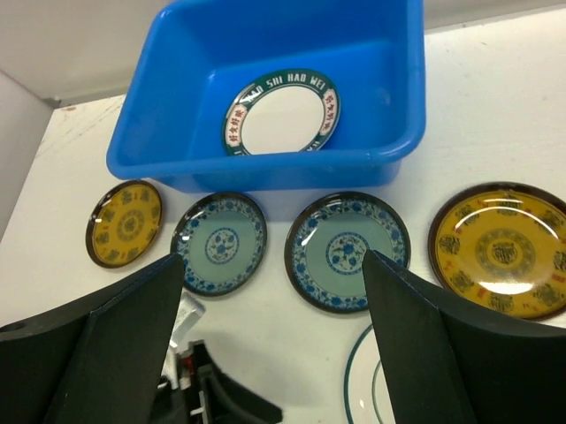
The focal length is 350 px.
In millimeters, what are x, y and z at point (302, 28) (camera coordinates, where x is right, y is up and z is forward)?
(28, 286, 534)

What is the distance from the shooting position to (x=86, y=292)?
0.547 metres

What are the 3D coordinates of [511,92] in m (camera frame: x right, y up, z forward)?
(0.287, 0.155, 0.437)

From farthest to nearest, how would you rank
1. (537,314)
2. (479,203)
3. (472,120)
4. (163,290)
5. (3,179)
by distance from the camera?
(3,179)
(472,120)
(479,203)
(537,314)
(163,290)

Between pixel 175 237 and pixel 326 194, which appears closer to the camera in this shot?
pixel 326 194

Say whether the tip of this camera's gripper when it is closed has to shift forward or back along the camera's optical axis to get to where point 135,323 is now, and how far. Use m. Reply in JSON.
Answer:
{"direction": "back", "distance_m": 0.047}

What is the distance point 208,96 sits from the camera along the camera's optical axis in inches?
24.06

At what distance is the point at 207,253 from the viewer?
19.43 inches

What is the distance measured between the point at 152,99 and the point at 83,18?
0.230 metres

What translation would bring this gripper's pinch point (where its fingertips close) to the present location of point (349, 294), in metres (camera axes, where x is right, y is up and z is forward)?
(0.081, -0.074, 0.257)

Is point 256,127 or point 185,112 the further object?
point 185,112

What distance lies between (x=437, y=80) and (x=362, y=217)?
0.737 feet

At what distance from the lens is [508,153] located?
16.14 inches

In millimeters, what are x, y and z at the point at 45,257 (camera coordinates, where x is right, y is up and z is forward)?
(-421, -76, 608)

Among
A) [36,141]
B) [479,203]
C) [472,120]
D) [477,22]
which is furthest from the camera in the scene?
[36,141]

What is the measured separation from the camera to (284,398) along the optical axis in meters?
0.392

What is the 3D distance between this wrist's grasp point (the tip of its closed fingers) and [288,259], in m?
0.290

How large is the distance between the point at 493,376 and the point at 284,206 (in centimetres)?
43.1

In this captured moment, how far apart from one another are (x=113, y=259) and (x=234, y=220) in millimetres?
213

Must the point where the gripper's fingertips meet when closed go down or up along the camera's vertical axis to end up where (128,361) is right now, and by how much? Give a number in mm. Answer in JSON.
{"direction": "down", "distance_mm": 22}

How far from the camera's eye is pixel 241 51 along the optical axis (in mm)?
587

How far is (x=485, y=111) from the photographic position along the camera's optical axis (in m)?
0.439

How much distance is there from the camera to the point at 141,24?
58.5 centimetres

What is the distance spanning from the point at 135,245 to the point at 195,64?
31.8 centimetres

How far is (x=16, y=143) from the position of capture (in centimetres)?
77.9

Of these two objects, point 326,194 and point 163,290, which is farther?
point 326,194

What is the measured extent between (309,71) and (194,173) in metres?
0.248
